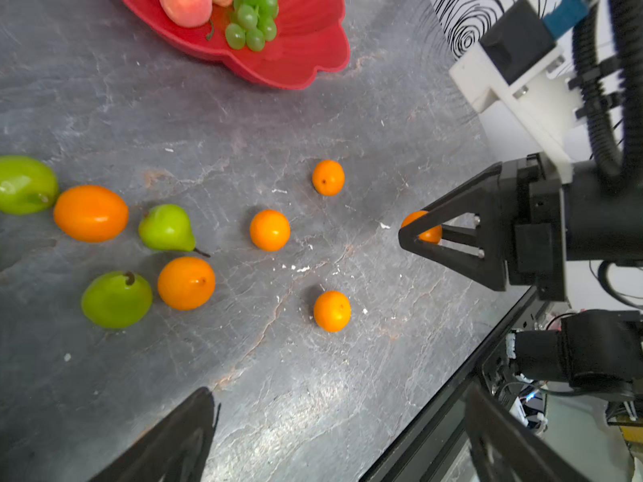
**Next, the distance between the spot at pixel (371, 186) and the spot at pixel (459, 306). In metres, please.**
about 0.197 m

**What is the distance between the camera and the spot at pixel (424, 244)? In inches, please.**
about 8.0 in

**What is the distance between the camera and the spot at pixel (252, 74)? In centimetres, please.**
about 21.9 cm

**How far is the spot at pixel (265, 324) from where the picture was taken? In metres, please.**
about 0.222 m

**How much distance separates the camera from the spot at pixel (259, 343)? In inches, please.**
about 8.5 in

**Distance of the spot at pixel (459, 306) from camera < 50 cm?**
yep

